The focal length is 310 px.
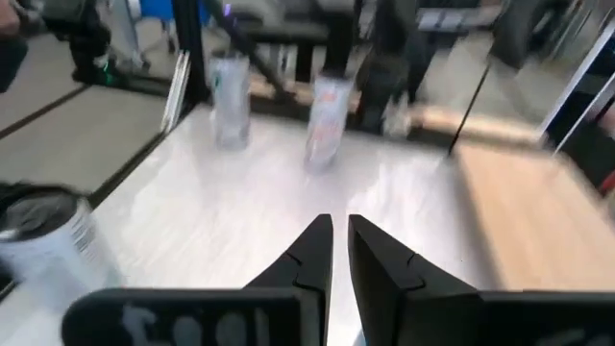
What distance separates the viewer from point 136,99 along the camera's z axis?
658 millimetres

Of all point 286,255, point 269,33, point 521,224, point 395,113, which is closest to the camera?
point 286,255

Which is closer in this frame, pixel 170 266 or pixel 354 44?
pixel 170 266

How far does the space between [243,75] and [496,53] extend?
1.092 feet

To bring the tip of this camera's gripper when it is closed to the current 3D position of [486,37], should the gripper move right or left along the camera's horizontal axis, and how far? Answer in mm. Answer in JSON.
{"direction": "right", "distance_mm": 161}

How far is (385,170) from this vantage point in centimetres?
54.9

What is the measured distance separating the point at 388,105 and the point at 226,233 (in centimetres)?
39.3

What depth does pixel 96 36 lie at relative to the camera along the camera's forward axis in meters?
0.627

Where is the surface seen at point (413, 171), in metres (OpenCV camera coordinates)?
(0.181, -0.006, 0.555)

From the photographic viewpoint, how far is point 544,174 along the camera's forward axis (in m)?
0.506

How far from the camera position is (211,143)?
1.829 ft

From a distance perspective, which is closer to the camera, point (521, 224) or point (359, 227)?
point (359, 227)

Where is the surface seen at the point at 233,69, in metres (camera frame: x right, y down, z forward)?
(-0.116, -0.156, 0.460)

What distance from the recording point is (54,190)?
221 mm

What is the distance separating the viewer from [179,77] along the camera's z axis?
58.9 centimetres

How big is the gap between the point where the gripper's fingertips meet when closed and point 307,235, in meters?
0.026

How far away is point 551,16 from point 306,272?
0.351 m

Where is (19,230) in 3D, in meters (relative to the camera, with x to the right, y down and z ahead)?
(-0.182, 0.034, 0.192)

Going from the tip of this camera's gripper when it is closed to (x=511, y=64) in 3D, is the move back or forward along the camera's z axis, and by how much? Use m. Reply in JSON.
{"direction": "forward", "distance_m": 0.170}

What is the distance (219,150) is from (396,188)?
1.016ft

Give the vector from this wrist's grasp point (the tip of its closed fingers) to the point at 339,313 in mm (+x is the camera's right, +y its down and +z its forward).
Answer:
(20, 134, 232)

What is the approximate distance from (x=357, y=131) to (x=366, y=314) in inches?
22.41

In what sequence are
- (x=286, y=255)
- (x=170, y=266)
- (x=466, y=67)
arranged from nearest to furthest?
(x=286, y=255) → (x=170, y=266) → (x=466, y=67)

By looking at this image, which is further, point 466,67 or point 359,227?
point 466,67

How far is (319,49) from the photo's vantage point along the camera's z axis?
993 millimetres

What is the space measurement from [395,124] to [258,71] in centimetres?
28.7

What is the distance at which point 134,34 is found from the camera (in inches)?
102.68
